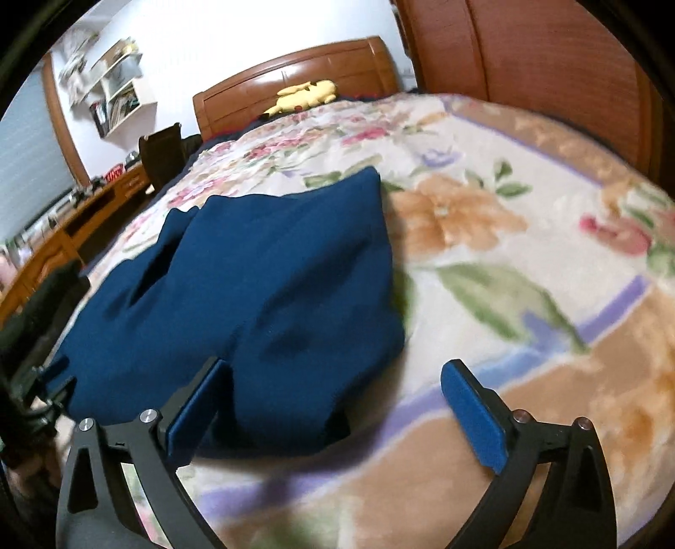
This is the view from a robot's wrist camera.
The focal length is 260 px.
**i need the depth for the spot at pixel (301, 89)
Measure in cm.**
133.7

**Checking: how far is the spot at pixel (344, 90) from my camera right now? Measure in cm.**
139.4

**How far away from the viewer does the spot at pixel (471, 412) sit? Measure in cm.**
8.0

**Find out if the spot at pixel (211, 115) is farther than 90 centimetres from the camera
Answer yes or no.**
Yes.

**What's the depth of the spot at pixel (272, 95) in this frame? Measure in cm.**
138.4

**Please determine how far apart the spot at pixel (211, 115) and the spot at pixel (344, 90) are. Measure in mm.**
922

